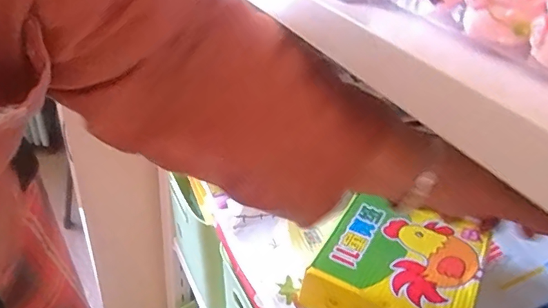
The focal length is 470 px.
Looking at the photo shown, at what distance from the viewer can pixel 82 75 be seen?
245 mm

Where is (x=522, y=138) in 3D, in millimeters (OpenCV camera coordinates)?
(84, -4, 173)

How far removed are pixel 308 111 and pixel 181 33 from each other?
0.086 m

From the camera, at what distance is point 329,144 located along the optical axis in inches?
11.76

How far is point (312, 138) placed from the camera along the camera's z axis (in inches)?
11.67

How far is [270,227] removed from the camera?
19.28 inches

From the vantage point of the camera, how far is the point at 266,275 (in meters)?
0.440

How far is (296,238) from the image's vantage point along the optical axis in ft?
1.560

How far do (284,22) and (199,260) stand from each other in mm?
420

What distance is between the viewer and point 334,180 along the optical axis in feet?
1.019

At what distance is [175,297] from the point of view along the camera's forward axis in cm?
89.0

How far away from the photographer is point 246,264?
1.468 ft

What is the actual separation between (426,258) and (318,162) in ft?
0.576

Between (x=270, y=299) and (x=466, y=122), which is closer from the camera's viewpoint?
(x=466, y=122)

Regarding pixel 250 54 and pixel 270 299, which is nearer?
pixel 250 54

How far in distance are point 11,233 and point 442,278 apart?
36.6 cm

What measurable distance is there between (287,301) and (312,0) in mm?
256

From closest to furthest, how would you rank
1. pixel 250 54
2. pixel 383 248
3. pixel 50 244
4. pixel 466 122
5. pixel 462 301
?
1. pixel 466 122
2. pixel 250 54
3. pixel 462 301
4. pixel 383 248
5. pixel 50 244

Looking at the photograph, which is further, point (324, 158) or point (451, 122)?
point (324, 158)

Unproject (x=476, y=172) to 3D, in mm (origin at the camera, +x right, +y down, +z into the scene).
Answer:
(122, 13, 302)

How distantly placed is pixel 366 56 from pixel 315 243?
0.275 meters

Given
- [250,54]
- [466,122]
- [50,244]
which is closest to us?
[466,122]

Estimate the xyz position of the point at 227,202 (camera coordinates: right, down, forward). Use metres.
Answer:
(-0.051, 0.053, 0.499)
